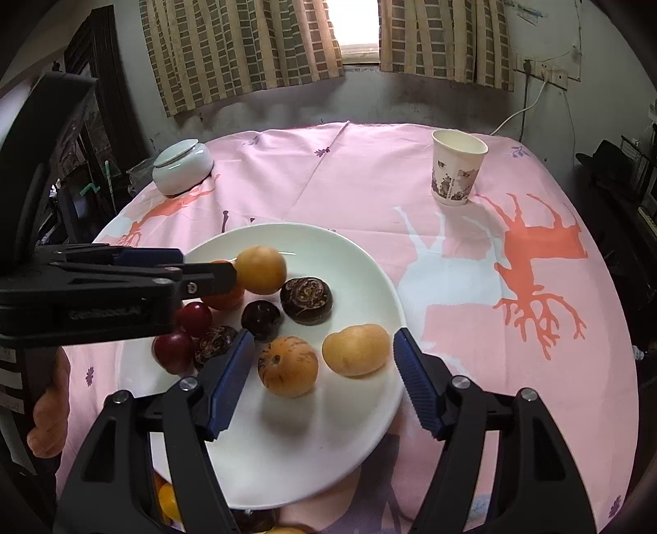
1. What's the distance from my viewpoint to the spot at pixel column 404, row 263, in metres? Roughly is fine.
Its depth is about 0.24 metres.
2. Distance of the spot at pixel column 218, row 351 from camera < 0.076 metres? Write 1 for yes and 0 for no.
0
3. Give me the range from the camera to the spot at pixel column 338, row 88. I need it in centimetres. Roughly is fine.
Its depth is about 81 centimetres.
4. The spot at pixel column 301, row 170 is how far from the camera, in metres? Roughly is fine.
That's 0.40 metres.
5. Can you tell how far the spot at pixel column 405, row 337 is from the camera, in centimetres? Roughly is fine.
Approximately 11 centimetres.
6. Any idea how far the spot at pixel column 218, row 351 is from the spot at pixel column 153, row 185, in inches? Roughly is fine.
Best guess: 22 inches.
